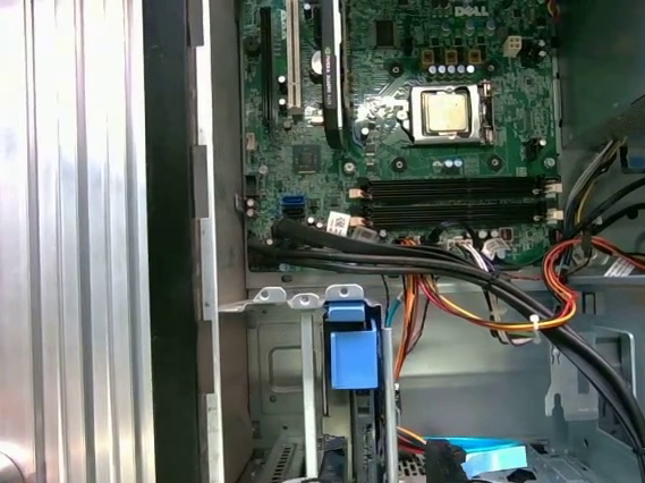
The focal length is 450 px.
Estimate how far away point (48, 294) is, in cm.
35.7
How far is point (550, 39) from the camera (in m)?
0.35
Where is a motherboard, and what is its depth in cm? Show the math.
Pixel: (418, 113)
Edges: (243, 132), (554, 132)
Apparent span = 554 - 243 = 311 px
Actual span ≈ 24.4 cm
Distance = focal length × actual span / apparent span = 450 × 24.4 / 311 = 35.3 cm
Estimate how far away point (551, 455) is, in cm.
34.8
